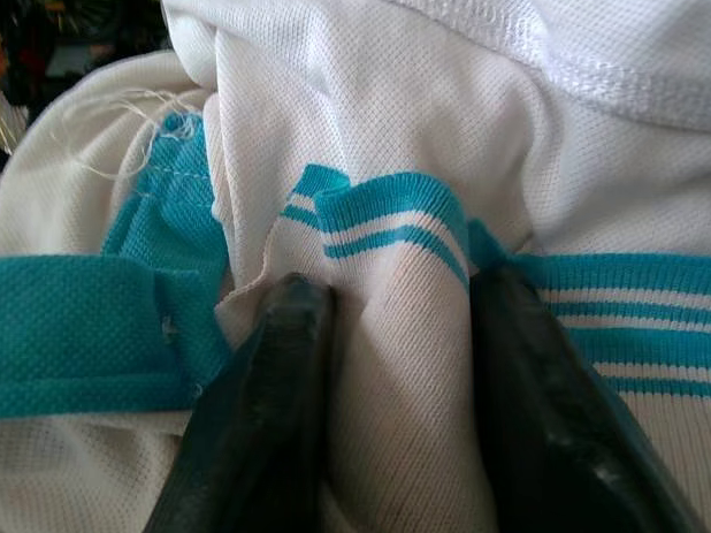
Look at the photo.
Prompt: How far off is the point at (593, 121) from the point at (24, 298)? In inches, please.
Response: The segment joining the point at (24, 298) and the point at (593, 121) has a length of 3.7 inches.

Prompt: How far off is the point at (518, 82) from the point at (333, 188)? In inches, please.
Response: The segment joining the point at (333, 188) and the point at (518, 82) has a length of 1.5 inches.

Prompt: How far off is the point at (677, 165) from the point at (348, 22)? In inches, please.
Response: The segment joining the point at (348, 22) and the point at (677, 165) has a length of 2.5 inches.

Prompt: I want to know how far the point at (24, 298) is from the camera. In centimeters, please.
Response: Along the camera's viewing axis, the point at (24, 298) is 7.0 centimeters out.

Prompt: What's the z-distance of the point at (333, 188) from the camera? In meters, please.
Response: The point at (333, 188) sits 0.092 meters from the camera.

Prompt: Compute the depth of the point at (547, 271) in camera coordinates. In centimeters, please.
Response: The point at (547, 271) lies at roughly 8.9 centimeters from the camera.

